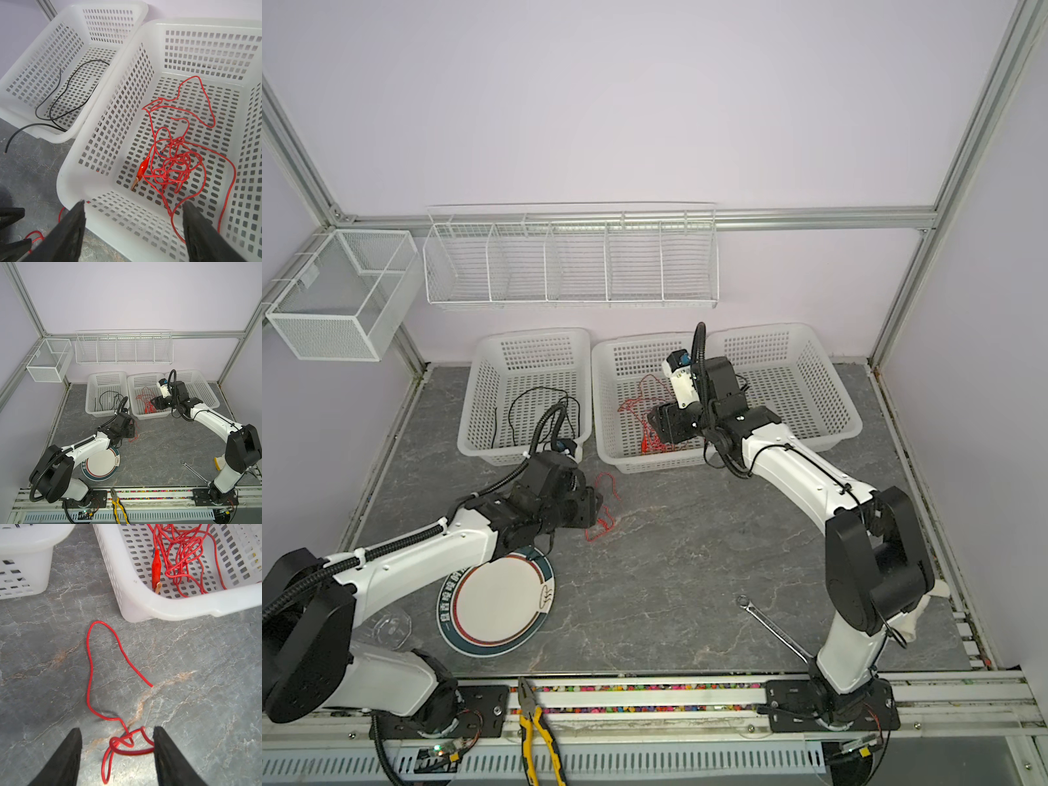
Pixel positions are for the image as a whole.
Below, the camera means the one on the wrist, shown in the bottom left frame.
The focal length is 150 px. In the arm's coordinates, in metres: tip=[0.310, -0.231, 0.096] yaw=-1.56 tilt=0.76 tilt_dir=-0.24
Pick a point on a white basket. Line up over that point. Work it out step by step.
White basket: at (220, 603)
Where the gripper would land: (97, 719)
Offset right in the image ≈ 0.070 m
Offset up in the image ≈ 0.083 m
Image right, in the arm's axes = (cos(yaw), sin(yaw)) = (cos(-1.56), sin(-1.56)) = (0.011, -1.000)
Image up, in the arm's axes = (-sin(yaw), cos(yaw)) = (1.000, 0.011)
Move = offset right · image right + offset up · image up = 0.070 · (0.011, -1.000) + 0.083 · (1.000, 0.011) = (0.084, -0.069) m
Goal = tip + move = (0.310, -0.231) + (0.084, -0.069) = (0.394, -0.300) m
Length of the move = √(0.084² + (-0.069)²) = 0.109 m
Lined up already (within 0.02 m)? 0.109 ≥ 0.02, so no
